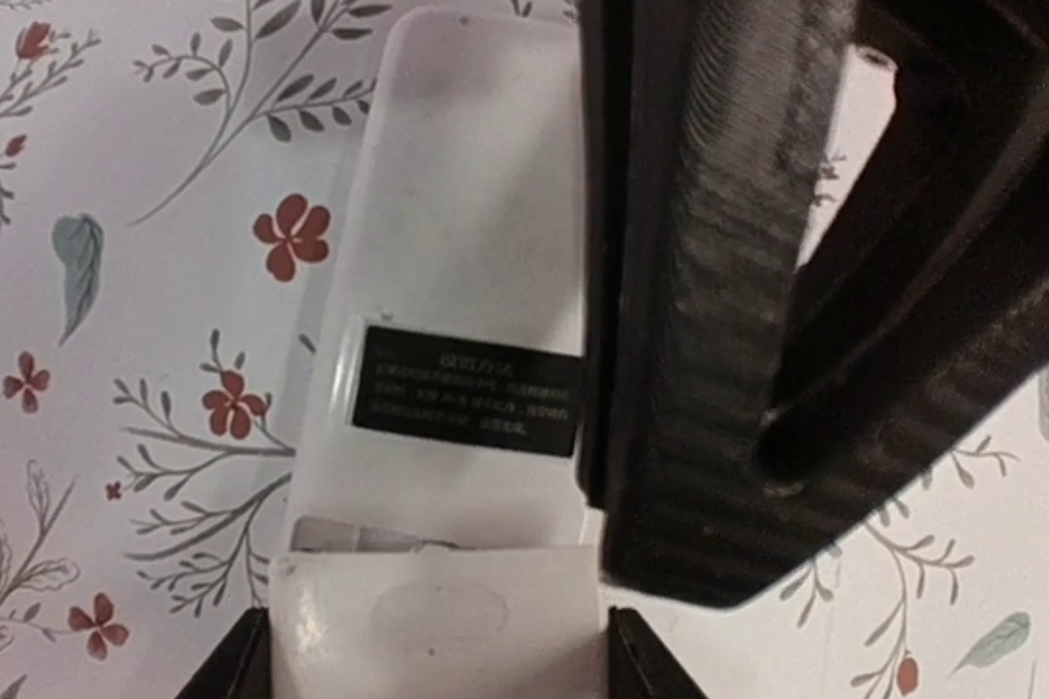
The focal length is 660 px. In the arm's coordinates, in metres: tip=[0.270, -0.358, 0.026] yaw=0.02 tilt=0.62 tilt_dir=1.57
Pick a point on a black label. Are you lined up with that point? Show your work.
Black label: pixel (438, 388)
Going straight down, the gripper lands at: (441, 647)
Offset right in the image ≈ -0.001 m
Offset up in the image ≈ 0.041 m
Image right, in the arm's axes = (cos(yaw), sin(yaw)) = (cos(0.02), sin(0.02)) = (1.000, 0.020)
Image up, in the arm's axes = (-sin(yaw), cos(yaw)) = (-0.020, 1.000)
Move = offset right * image right + offset up * image up = -0.001 * (1.000, 0.020) + 0.041 * (-0.020, 1.000) = (-0.002, 0.041) m
Goal = tip + move = (0.270, -0.358) + (-0.002, 0.041) = (0.268, -0.317) m
Distance to move = sqrt((-0.002)^2 + 0.041^2) = 0.041 m
Lined up (within 0.02 m)? 0.041 >= 0.02, so no
